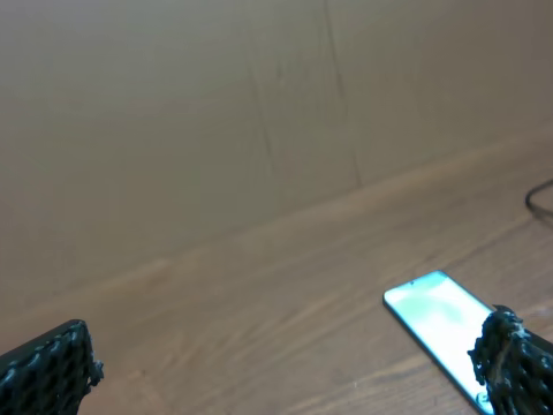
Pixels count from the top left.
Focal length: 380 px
<question>What's the distance from my viewpoint to pixel (414, 234)? Round it.</question>
<answer>0.51 meters</answer>
<question>What is the distance between the camera and pixel (430, 234)? Round it.</question>
<answer>0.50 meters</answer>
<question>Between pixel (441, 31) and pixel (523, 355), which is at greater depth?</question>
<answer>Pixel (441, 31)</answer>
<question>Between pixel (441, 31) and pixel (256, 140), what's the distance? Round it.</question>
<answer>0.37 meters</answer>
<question>how far away is pixel (256, 140) from the camera in this shot
Round it.</question>
<answer>0.62 meters</answer>
<question>Which is further off, pixel (548, 37) or pixel (343, 233)?</question>
<answer>Pixel (548, 37)</answer>
